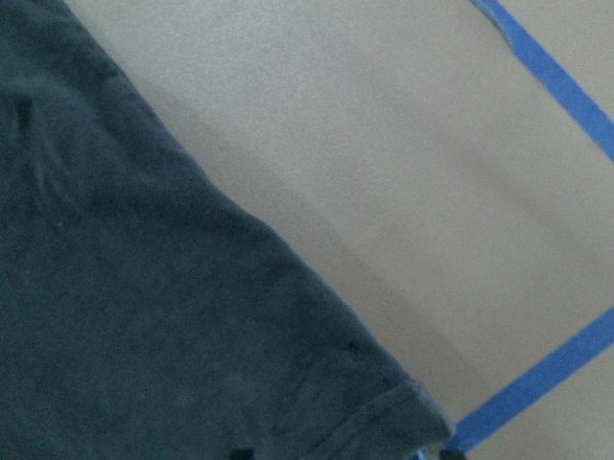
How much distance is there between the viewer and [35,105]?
0.20 meters

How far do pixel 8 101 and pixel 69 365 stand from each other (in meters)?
0.12

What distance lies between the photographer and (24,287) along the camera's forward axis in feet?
0.61

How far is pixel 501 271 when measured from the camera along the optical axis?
0.552ft

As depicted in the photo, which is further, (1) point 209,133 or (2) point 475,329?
(1) point 209,133

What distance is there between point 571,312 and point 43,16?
25.7 cm

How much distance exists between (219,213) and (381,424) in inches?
3.97

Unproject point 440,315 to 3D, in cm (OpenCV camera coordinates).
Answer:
(5.1, 3.3, 16.9)

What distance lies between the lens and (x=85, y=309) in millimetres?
185

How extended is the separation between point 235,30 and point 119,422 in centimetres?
17.0

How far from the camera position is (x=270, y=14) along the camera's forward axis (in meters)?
0.19

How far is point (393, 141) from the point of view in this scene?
0.18 metres

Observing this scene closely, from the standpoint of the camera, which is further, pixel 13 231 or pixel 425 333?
pixel 13 231

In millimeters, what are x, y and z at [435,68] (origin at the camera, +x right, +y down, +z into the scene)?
(52, -65, 180)

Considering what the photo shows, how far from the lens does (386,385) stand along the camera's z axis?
16.0 centimetres

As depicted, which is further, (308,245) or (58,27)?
(58,27)

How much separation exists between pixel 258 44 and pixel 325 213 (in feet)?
0.26

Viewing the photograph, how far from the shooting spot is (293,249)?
179 mm

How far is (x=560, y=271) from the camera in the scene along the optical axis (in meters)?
0.17

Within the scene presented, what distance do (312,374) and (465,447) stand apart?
0.204ft

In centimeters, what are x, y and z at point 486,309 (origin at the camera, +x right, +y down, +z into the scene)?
(6.7, 3.0, 16.7)
